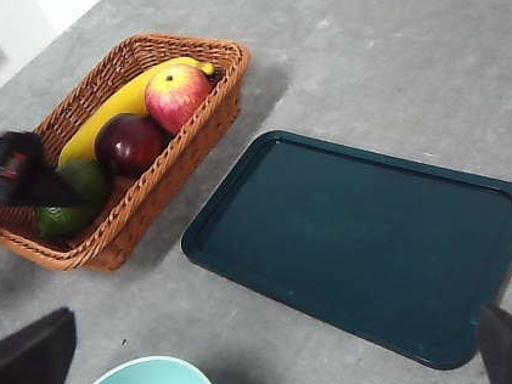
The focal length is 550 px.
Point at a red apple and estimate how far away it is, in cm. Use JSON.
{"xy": [181, 86], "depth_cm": 53.9}
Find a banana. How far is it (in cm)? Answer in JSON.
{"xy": [129, 99], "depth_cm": 58.5}
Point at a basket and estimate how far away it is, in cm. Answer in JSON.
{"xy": [102, 247], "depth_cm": 45.2}
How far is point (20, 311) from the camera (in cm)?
51.2
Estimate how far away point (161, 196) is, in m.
0.523
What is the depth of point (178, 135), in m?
0.507
